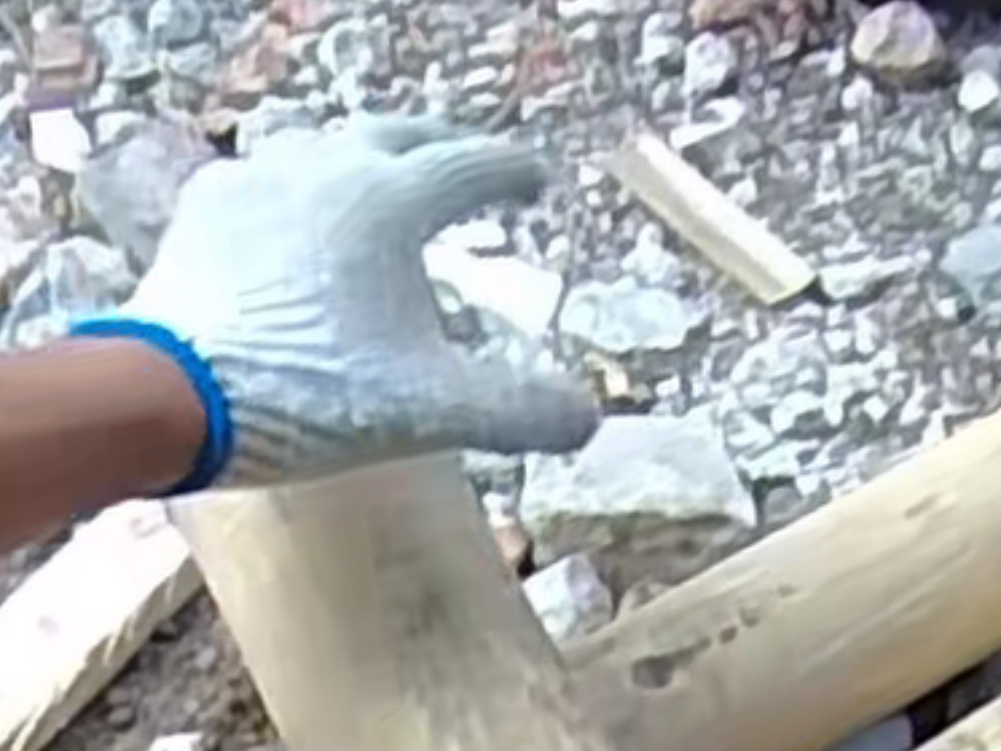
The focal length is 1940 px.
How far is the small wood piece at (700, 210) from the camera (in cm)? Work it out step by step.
Edge pixels: (618, 146), (803, 299)
True size ~ 12.7 cm
Size in pixels = sqrt((803 - 618)**2 + (299 - 146)**2) = 240 px
Distance = focal length * true size / size in pixels = 1940 * 12.7 / 240 = 102.7 cm
